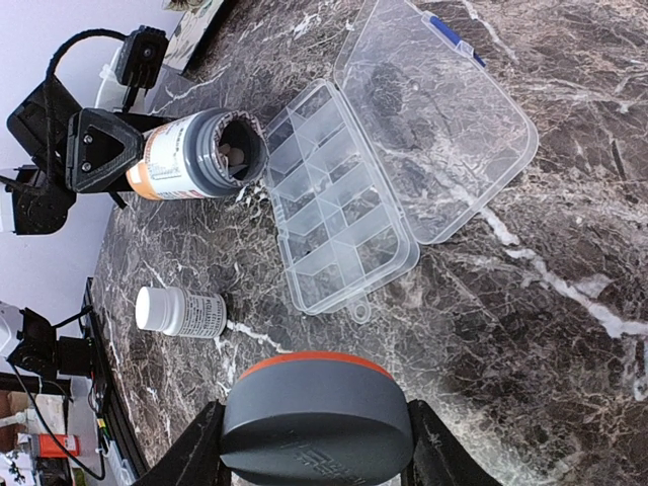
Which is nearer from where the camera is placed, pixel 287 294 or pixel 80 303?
pixel 287 294

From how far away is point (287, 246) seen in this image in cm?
20.9

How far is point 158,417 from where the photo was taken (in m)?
0.288

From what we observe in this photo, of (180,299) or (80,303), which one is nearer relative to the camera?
(180,299)

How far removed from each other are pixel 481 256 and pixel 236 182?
0.426 feet

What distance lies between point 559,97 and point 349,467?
0.157 metres

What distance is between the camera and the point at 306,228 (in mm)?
201

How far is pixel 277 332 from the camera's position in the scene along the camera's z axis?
19.9 centimetres

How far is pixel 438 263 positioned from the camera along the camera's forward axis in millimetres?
141

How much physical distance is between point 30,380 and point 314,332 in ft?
2.632

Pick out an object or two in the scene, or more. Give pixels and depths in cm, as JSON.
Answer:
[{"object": "flat lid", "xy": [435, 132], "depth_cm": 15.4}]

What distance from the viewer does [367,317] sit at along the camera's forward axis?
0.160 m

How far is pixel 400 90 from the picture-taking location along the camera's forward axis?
174mm

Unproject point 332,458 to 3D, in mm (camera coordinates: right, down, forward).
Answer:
(4, 52, 74)

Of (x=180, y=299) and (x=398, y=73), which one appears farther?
(x=180, y=299)

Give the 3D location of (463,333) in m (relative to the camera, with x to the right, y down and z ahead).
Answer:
(0.060, 0.036, 0.127)

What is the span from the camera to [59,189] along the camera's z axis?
0.283 m

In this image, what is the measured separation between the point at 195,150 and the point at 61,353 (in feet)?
1.487
